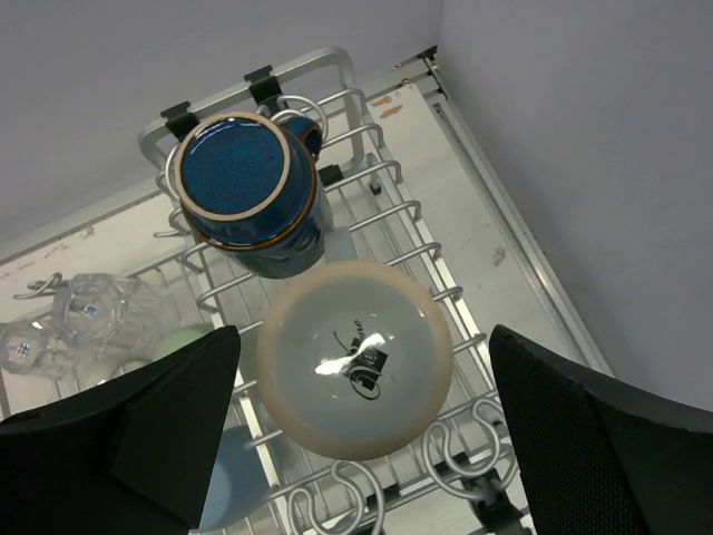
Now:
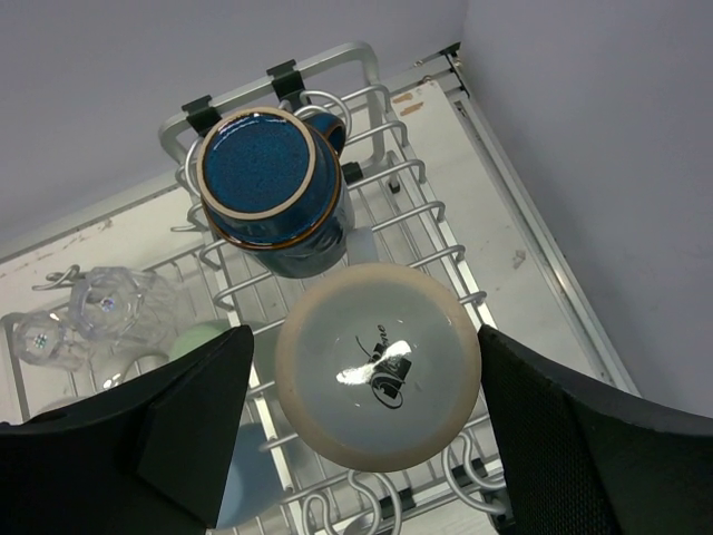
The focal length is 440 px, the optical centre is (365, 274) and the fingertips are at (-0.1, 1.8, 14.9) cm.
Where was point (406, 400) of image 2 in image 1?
[382, 391]
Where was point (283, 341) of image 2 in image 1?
[263, 337]
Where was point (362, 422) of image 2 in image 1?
[341, 413]
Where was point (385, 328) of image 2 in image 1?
[362, 323]
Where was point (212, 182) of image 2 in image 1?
[190, 185]
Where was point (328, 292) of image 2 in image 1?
[305, 289]
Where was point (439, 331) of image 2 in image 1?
[412, 324]
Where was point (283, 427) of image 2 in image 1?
[268, 425]
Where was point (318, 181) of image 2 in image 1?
[293, 182]
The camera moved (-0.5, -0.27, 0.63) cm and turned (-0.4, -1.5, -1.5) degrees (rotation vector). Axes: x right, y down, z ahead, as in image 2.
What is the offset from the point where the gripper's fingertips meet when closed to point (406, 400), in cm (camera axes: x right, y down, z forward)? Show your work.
In image 1: (382, 391)
Lens distortion: small
With the camera's turn undone = (382, 391) rotated by (0.4, 1.5, 1.5) degrees = (390, 388)
Shift in x = 390 - 406 = -16 px
Pixels from centre = 390 - 365 = 25 px
Depth = (focal length * move right - pixels from centre * move ahead) / shift = (440 * (-0.5) - 25 * 0.63) / (-16) = (-220 - 15.75) / (-16) = -235.75 / (-16) = 14.7 cm
Right of the camera = (x - centre x) * depth / focal length = (406 - 365) * 14.7 / 440 = 1.4 cm
Down from the camera = (y - centre y) * depth / focal length = (400 - 274) * 14.7 / 440 = 4.2 cm
Offset = (right, down, depth) - fingertips = (1.4, 4.2, 14.7) - (-0.1, 1.8, 14.9) = (1.5, 2.4, -0.2) cm
Between the fingers? maybe
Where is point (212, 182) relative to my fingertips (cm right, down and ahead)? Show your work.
In image 1: (190, 185)
Lens distortion: small
With the camera's turn undone = (190, 185) rotated by (0.4, 1.5, 1.5) degrees = (205, 178)
Shift in x = 205 - 212 = -7 px, too small to triangulate
Estimated depth ~ 17.9 cm
Right of the camera = (x - centre x) * depth / focal length = (212 - 365) * 17.9 / 440 = -6.2 cm
Down from the camera = (y - centre y) * depth / focal length = (182 - 274) * 17.9 / 440 = -3.7 cm
Offset = (right, down, depth) - fingertips = (-6.2, -3.7, 17.9) - (-0.1, 1.8, 14.9) = (-6.1, -5.5, 3.0) cm
Between the fingers? no
